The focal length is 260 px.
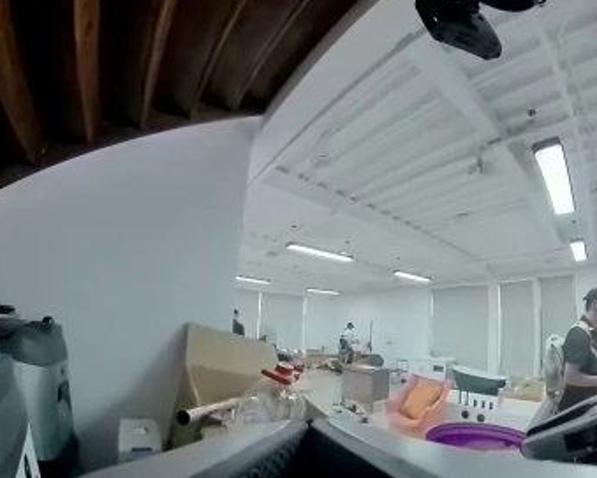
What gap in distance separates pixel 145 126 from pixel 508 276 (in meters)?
5.842

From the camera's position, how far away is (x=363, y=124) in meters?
1.900

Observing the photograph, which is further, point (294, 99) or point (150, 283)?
point (294, 99)

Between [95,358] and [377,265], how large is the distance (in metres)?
4.539

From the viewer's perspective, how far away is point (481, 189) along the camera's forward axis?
2.395 meters

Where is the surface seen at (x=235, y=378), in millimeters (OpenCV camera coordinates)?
(-309, 653, 1134)

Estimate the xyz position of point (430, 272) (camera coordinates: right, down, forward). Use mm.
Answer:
(2599, 596, 4877)

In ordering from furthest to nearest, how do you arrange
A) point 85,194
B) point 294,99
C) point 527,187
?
point 527,187
point 294,99
point 85,194

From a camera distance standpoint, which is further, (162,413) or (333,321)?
(333,321)

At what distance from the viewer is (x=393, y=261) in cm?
471.4

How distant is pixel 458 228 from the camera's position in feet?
10.798

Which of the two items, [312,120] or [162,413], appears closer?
[162,413]

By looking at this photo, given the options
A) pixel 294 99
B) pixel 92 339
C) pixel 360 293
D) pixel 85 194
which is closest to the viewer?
pixel 92 339

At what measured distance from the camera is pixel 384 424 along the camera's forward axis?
307.3 cm

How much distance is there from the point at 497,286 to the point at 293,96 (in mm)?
5200

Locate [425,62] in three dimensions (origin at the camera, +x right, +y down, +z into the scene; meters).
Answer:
(0.590, -0.869, 1.134)

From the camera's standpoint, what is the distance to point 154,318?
117.5 centimetres

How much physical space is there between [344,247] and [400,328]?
260.7 centimetres

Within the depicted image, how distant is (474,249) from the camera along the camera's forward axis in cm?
398.0

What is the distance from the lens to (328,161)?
2373mm

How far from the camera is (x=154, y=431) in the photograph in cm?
78.7

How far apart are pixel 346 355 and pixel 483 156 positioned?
513.6 cm

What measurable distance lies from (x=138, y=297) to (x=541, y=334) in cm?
605.2
